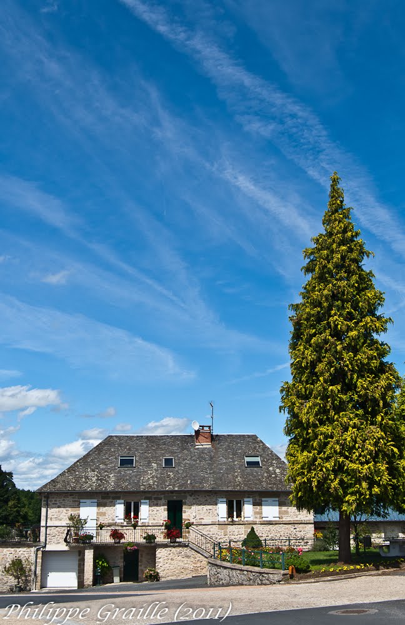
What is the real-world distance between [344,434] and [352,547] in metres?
10.6

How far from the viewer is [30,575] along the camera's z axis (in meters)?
27.8

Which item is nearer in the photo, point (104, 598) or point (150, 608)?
point (150, 608)

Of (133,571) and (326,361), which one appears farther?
(133,571)

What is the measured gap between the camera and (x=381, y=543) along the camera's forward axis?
28812 millimetres

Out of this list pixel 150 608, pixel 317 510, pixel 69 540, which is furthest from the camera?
pixel 69 540

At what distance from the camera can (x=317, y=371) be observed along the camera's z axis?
2025 cm

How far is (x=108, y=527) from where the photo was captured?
96.6 feet

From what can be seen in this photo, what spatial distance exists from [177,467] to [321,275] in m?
15.6

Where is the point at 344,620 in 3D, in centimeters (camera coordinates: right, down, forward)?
(277, 601, 1109)

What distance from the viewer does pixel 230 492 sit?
30.2m

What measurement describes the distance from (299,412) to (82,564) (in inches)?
585

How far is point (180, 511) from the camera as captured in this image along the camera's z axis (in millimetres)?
30219

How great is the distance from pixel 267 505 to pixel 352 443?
13190 mm

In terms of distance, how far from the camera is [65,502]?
29.8 metres

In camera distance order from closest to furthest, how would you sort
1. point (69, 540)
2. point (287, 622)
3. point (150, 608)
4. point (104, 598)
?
point (287, 622), point (150, 608), point (104, 598), point (69, 540)

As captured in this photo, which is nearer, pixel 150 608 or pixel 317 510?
pixel 150 608

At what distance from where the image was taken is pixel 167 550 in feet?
90.7

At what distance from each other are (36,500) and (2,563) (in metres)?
49.0

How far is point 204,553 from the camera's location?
87.0 feet

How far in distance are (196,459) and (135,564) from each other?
643cm

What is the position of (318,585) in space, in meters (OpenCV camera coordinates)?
(3.23, 7.61, 15.84)

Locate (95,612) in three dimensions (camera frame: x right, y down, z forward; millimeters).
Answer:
(-2663, 7489, 14211)
